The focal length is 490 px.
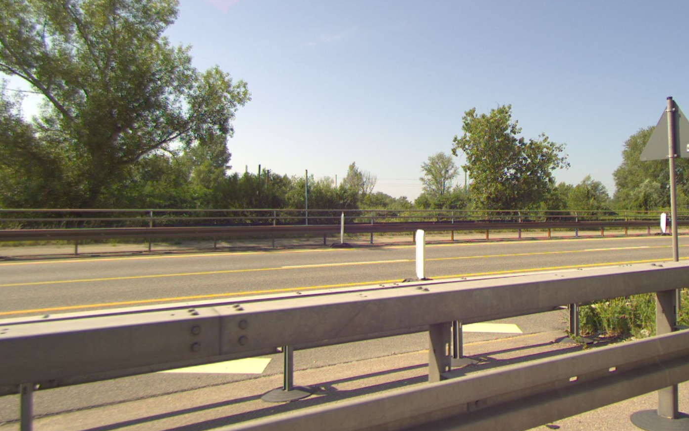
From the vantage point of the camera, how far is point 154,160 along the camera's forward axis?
2466cm

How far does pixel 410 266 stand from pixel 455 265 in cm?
129

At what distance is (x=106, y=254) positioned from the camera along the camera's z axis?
14883 millimetres

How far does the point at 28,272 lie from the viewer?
470 inches

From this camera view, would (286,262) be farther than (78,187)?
No

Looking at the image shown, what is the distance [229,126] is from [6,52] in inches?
344

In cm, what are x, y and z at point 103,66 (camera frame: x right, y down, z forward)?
(-956, -575, 2029)

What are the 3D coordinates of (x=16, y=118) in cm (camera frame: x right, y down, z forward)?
(-1243, -359, 1980)

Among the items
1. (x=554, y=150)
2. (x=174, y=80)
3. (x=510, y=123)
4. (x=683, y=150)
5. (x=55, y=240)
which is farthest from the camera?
(x=554, y=150)

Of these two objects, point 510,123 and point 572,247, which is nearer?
point 572,247

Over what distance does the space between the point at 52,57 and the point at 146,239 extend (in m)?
8.15

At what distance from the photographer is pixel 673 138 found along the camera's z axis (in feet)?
19.2

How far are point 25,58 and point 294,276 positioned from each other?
52.8 ft

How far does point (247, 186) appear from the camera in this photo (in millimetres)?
22975

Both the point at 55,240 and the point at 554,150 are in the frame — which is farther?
the point at 554,150

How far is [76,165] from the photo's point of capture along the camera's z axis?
2164cm

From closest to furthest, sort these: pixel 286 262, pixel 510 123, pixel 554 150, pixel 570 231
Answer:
pixel 286 262, pixel 570 231, pixel 510 123, pixel 554 150

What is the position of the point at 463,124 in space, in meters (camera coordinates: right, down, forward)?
(8.32, -6.02, 32.95)

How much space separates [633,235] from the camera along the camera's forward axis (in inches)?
956

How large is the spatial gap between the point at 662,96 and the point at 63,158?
71.2 feet

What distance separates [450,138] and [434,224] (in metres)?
13.0

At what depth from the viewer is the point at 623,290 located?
9.82 ft

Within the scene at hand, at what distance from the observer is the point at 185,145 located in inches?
992
